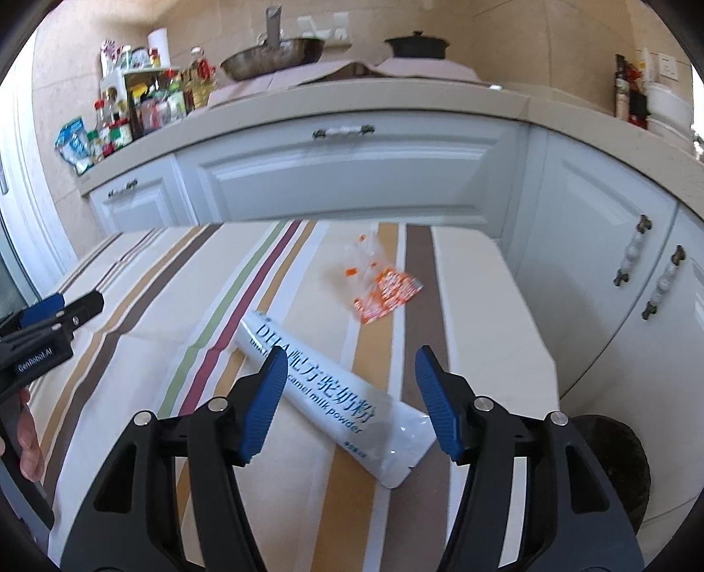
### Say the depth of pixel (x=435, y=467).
~111mm

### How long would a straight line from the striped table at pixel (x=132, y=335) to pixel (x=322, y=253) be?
~214mm

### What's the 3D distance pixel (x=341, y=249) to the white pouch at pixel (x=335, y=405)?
~176mm

